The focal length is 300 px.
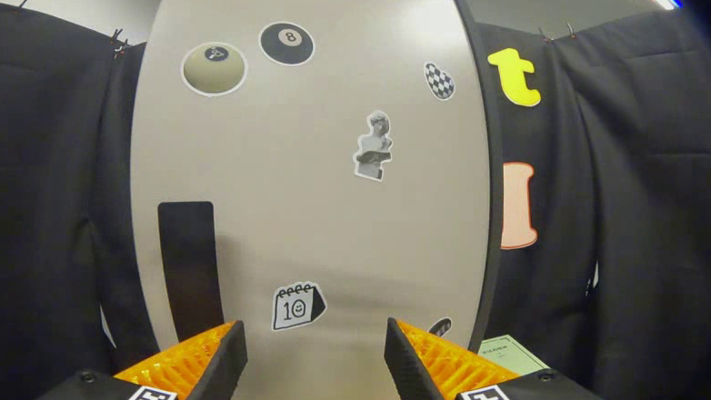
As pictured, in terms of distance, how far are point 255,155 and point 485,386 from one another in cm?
18.6

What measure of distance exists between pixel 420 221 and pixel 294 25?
0.704 ft

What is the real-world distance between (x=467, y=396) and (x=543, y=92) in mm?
1048

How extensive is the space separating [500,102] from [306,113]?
802 millimetres

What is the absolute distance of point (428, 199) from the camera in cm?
25.7

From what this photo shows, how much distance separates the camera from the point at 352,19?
0.700 ft

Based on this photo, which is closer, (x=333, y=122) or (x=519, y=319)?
(x=333, y=122)

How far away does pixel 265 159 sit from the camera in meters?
0.183

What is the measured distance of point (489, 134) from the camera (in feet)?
0.975

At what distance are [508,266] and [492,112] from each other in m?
0.640

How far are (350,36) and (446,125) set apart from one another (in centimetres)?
13.0

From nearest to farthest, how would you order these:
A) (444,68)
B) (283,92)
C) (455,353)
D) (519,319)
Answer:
(455,353) → (283,92) → (444,68) → (519,319)

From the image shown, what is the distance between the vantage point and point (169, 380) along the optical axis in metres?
0.072

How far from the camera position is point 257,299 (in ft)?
0.589

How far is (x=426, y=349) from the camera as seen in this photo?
4.36 inches

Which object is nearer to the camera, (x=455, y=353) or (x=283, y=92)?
(x=455, y=353)

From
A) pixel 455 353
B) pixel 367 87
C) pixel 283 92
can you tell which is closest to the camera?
pixel 455 353

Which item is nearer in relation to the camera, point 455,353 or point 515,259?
point 455,353

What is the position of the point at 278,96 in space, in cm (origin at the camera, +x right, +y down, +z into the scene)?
(-5.1, -8.2, 18.5)

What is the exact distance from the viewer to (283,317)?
188mm

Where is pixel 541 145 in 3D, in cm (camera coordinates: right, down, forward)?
(59.2, -19.1, 76.5)

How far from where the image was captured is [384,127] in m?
0.231

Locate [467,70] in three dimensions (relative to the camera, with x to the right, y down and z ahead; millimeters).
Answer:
(135, -168, 288)
